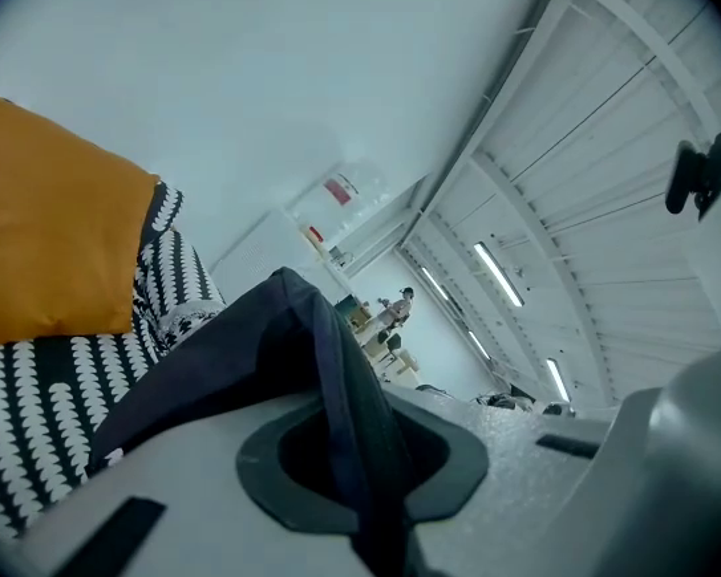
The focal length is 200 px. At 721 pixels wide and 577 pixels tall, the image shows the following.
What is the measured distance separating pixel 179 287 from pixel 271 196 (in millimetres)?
604

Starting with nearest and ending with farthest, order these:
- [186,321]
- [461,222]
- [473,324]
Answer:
[186,321] < [461,222] < [473,324]

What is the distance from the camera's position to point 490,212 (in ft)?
8.191

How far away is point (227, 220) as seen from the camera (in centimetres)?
75.9

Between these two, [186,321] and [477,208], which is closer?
[186,321]

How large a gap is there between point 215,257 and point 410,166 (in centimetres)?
174.5

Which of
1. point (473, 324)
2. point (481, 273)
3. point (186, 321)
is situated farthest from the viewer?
point (473, 324)

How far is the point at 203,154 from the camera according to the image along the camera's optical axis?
44.5 centimetres

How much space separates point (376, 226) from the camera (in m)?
3.566

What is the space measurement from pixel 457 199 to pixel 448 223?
79.4cm

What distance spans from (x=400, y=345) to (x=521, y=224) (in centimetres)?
384.5

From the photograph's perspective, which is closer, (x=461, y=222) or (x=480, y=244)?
(x=480, y=244)

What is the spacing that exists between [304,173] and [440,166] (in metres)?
2.113

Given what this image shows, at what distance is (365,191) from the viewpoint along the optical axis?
91.2 cm

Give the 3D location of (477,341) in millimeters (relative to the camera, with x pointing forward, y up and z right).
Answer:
(5219, -1513, 3334)

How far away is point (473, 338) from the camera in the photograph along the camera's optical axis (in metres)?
5.290

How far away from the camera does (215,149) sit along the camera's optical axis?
46.2cm

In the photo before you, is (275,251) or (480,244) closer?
(275,251)

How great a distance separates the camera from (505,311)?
3780mm

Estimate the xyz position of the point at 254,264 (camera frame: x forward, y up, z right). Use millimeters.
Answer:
(878, 114, -503)

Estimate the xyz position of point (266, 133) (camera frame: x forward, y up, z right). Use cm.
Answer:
(54.7, 53.8, -32.0)

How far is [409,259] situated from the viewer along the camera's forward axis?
5282mm

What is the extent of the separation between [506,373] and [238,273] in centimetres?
691.1
